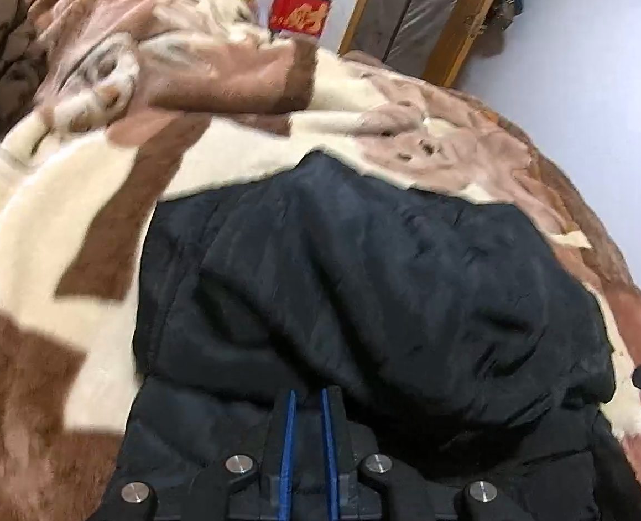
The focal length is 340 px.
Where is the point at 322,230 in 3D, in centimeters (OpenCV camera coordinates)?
(0.1, -1.8, 19.9)

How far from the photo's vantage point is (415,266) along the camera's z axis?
19.6 centimetres

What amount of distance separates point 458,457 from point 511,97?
2330mm

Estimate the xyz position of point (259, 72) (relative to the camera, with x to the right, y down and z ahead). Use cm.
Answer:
(-9.5, -31.6, 49.8)

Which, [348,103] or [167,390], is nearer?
[167,390]

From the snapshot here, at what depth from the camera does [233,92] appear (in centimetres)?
47.6

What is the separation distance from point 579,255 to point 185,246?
0.660 m

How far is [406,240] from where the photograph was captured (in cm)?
20.8

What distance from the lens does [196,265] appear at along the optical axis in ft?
0.689

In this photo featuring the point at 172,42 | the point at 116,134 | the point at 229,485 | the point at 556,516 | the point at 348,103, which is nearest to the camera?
the point at 229,485

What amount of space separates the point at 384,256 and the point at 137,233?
8.75 inches

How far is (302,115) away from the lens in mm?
523

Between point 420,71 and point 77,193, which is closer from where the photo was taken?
point 77,193

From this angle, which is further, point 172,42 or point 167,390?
point 172,42

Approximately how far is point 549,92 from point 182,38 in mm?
1957

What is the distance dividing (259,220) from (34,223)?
239 millimetres

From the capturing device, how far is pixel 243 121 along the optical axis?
1.563ft

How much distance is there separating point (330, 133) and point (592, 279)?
0.523 meters

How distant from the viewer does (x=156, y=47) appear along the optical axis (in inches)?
16.39

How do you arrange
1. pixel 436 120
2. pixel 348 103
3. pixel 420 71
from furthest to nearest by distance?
pixel 420 71 > pixel 436 120 > pixel 348 103

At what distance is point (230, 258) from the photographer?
18.7 cm

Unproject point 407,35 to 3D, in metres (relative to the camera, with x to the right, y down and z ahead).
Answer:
(0.769, -1.997, 2.447)

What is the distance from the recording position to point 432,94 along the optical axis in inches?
27.36
